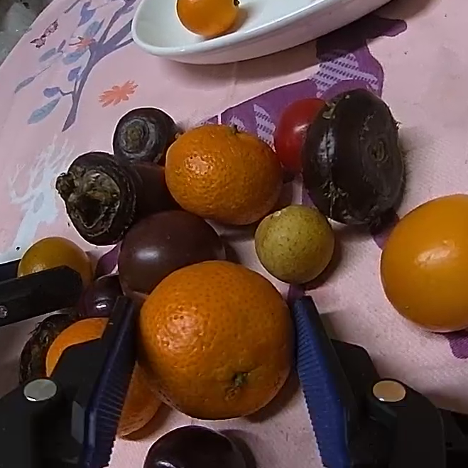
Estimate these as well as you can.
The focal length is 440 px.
Q1. If a flashlight at the orange fruit seen at (x=215, y=327) were aimed straight at the big orange seen at (x=140, y=404), which way across the photo would its beam point, right or left?
A1. left

Q2. If the picture were reflected across its vertical centre line, is the big orange seen at (x=140, y=404) then to the right or left of the orange fruit seen at (x=215, y=327)?
A2. right

